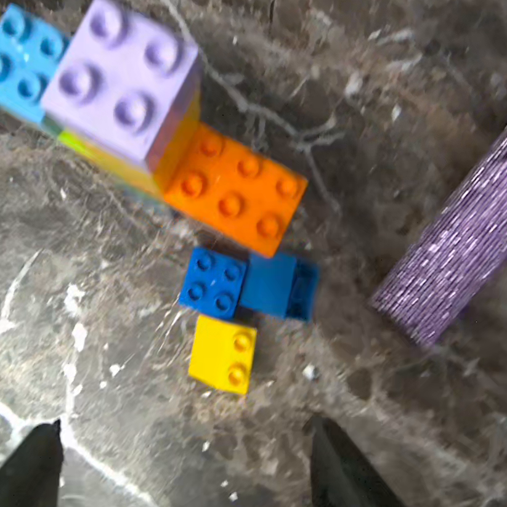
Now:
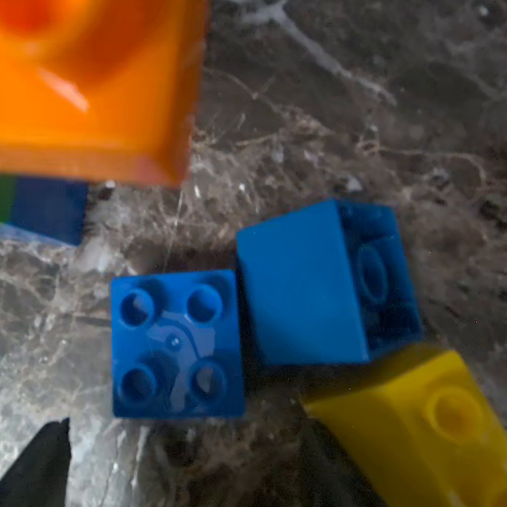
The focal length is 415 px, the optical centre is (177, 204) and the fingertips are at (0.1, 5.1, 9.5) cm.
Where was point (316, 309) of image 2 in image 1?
[271, 293]
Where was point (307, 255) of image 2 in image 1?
[277, 271]
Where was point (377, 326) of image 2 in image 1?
[291, 310]
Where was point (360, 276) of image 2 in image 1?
[294, 288]
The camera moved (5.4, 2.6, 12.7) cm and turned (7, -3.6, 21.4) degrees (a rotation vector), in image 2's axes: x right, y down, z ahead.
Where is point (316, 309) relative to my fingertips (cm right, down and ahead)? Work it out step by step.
In image 1: (271, 293)
Lens distortion: small, but non-square pixels can throw off triangulation
Depth by eye ≈ 9.3 cm
Right of the camera = (x - centre x) × depth / focal length = (316 - 177) × 9.3 / 415 = 3.1 cm
Down from the camera = (y - centre y) × depth / focal length = (309 - 204) × 9.3 / 415 = 2.4 cm
From the fingertips = (right, down, depth) - fingertips = (3.1, 2.4, 9.3) - (0.1, 5.1, 9.5) = (3.0, -2.7, -0.2) cm
Between the fingers? no
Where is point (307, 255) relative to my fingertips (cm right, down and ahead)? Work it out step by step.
In image 1: (277, 271)
Lens distortion: small, but non-square pixels can throw off triangulation
Depth by eye ≈ 9.7 cm
Right of the camera = (x - centre x) × depth / focal length = (307 - 177) × 9.7 / 415 = 3.0 cm
Down from the camera = (y - centre y) × depth / focal length = (255 - 204) × 9.7 / 415 = 1.2 cm
From the fingertips = (right, down, depth) - fingertips = (3.0, 1.2, 9.7) - (0.1, 5.1, 9.5) = (2.9, -3.9, 0.2) cm
Between the fingers? no
